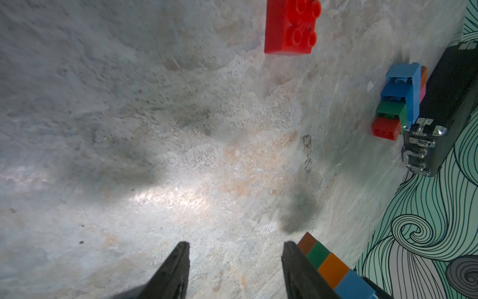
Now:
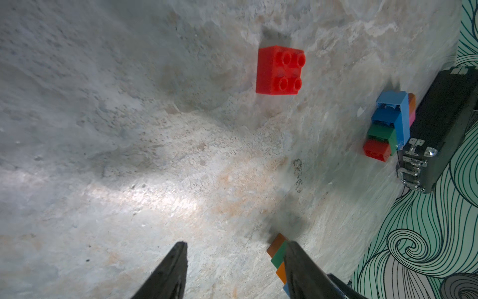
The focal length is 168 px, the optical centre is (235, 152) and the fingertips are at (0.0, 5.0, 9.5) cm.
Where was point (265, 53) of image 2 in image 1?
[275, 2]
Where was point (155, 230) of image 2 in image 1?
[157, 208]
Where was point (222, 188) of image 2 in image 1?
[229, 164]
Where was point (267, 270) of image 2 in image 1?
[275, 256]
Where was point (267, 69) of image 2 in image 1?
[278, 21]
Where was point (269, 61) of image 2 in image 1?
[280, 9]
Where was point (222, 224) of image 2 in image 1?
[229, 205]
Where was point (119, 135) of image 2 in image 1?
[111, 92]
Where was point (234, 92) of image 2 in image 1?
[240, 50]
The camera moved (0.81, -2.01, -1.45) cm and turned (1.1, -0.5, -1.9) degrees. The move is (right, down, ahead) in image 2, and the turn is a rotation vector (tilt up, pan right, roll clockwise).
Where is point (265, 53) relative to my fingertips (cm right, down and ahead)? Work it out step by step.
Match in image 1: (275, 2)
Lens distortion: small
Without the rotation = (275, 2) rotated by (-1.1, 0.5, 1.9) degrees = (281, 9)
Disparity in y = 9 − 53 = -44 px
Pixels from centre = 9 − 152 = -143 px
Depth = (focal length × move down − pixels from centre × move ahead) ÷ disparity = (168 × (-2.01) − (-143) × (-1.45)) ÷ (-44) = (-337.68 − 207.35) ÷ (-44) = -545.03 ÷ (-44) = 12.4 cm
Right of the camera ≈ 2.2 cm
Down from the camera ≈ -6.9 cm
From the fingertips = (right, down, depth) − fingertips = (2.2, -6.9, 12.4) − (0.0, 5.0, 9.5) = (2.2, -11.9, 2.9) cm
Between the fingers? no
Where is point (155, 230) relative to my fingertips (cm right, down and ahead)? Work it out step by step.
Match in image 1: (157, 208)
Lens distortion: small, but non-square pixels can throw off triangulation
Depth by eye ≈ 13.7 cm
Right of the camera ≈ -6.6 cm
Down from the camera ≈ 5.9 cm
From the fingertips = (right, down, depth) − fingertips = (-6.6, 5.9, 13.7) − (0.0, 5.0, 9.5) = (-6.6, 0.9, 4.2) cm
Between the fingers? no
